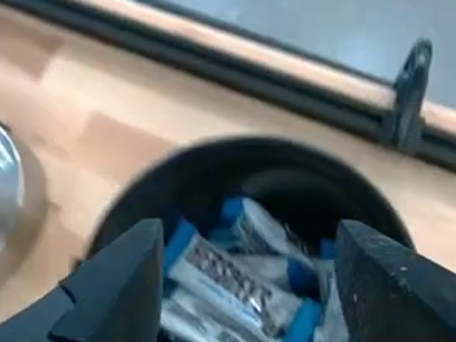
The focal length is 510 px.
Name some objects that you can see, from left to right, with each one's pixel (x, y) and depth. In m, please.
blue and white packet: [224, 238], 0.310 m
blue and white packet: [256, 230], 0.296 m
blue and white packet: [293, 274], 0.282 m

